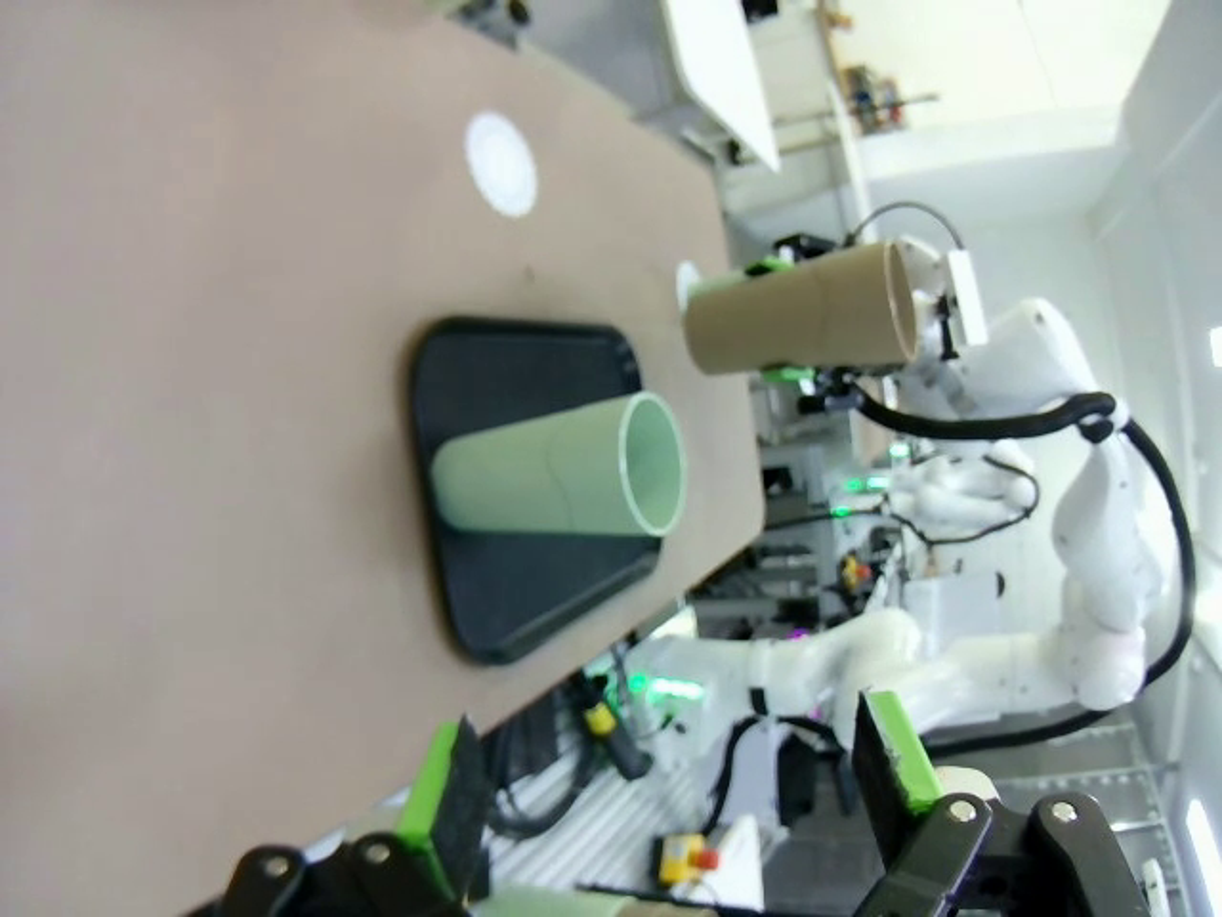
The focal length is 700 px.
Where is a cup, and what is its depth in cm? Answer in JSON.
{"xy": [596, 469], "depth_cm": 39.0}
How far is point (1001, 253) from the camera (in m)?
3.910
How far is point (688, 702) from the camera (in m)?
0.960
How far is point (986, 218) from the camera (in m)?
3.779
